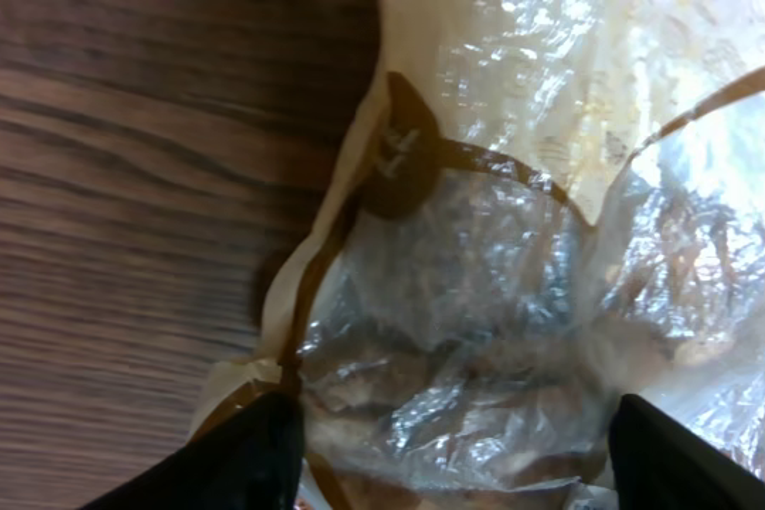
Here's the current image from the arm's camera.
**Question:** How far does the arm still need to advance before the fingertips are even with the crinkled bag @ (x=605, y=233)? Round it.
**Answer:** Looks like 2 centimetres.

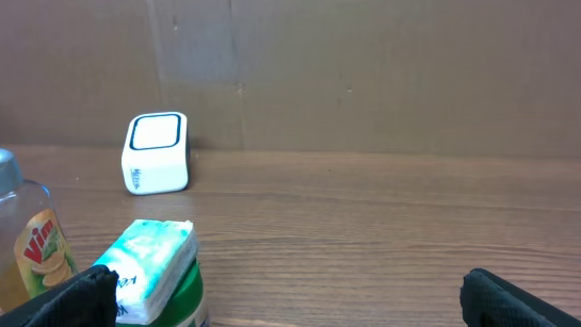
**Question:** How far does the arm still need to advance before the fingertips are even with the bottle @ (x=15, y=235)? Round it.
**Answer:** Looks like 13 centimetres.

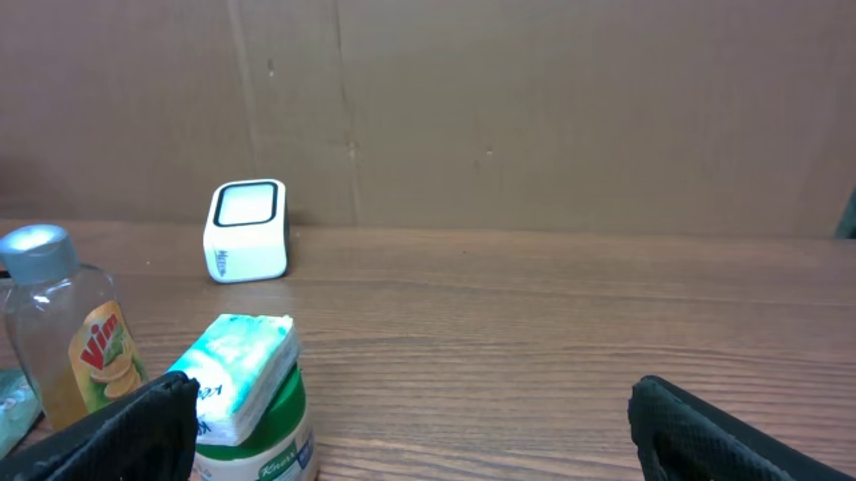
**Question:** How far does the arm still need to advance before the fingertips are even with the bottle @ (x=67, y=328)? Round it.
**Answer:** Looks like 13 centimetres.

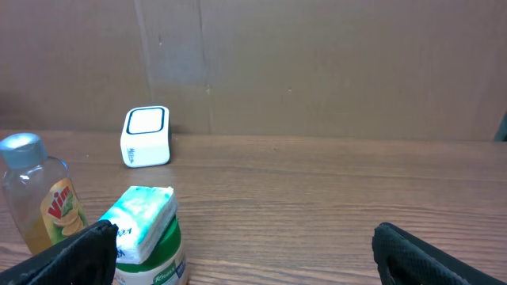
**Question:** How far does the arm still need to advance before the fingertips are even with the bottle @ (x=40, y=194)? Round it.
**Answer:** Looks like 13 centimetres.

